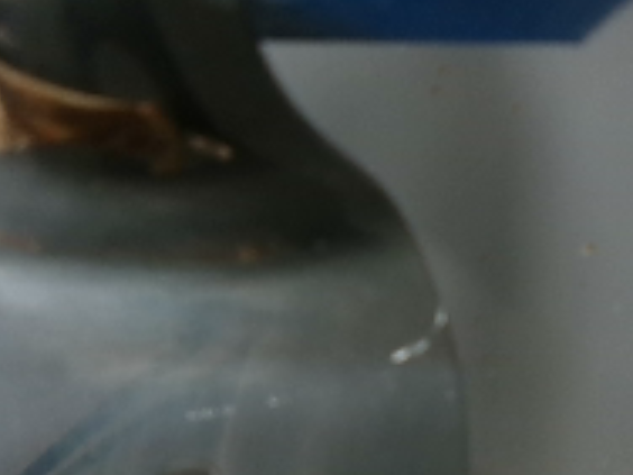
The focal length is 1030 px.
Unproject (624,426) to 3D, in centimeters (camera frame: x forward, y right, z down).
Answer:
(15.0, 4.5, 2.8)

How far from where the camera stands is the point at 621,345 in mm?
146

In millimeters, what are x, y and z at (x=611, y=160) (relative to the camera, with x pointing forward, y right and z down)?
(138, 40, -10)

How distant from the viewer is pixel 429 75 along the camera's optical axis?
0.441 feet

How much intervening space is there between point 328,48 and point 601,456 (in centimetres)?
7.2

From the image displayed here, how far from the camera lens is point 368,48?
0.134m

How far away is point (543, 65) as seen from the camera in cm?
13.5

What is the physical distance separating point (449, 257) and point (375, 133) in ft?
0.067

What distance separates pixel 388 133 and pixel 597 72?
0.028m

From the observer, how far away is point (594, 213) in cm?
14.1

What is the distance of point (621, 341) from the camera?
0.479 feet

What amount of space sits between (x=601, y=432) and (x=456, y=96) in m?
0.055

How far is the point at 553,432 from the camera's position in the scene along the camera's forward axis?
0.491 feet

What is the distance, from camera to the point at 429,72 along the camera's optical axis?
5.29 inches

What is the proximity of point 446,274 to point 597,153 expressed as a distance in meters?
0.026

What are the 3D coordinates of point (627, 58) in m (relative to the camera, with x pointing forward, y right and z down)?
(0.135, 0.041, -0.023)

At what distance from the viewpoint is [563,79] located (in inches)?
5.32

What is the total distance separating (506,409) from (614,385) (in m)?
0.016
